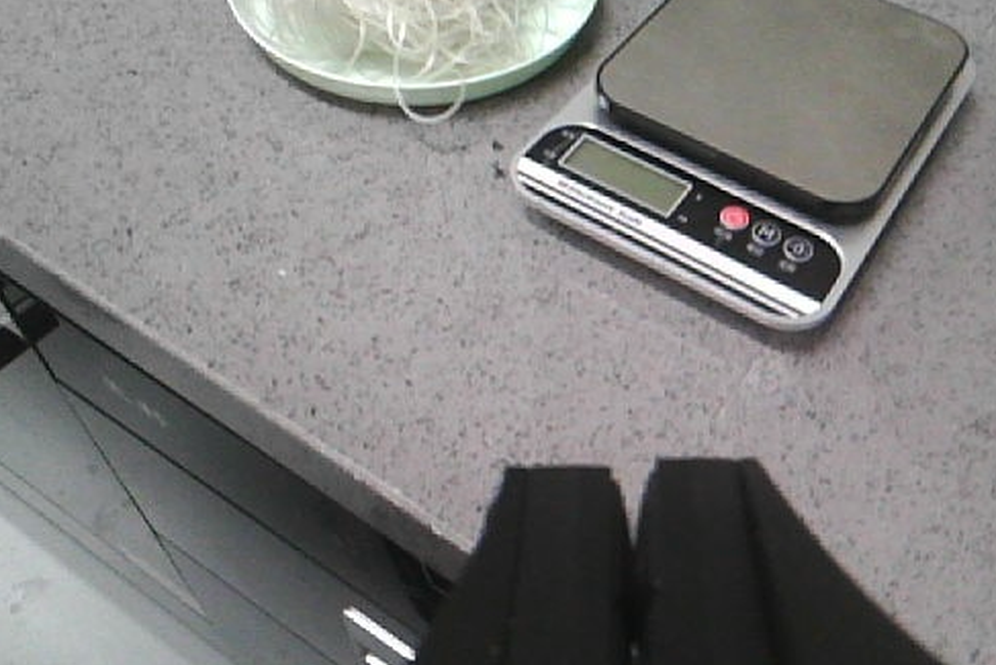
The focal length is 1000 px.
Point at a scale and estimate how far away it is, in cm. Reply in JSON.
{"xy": [745, 146], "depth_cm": 41.9}
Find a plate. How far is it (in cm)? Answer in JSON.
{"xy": [549, 27], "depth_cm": 49.0}
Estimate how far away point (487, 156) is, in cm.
45.5
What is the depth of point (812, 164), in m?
0.41
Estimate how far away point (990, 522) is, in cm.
35.7
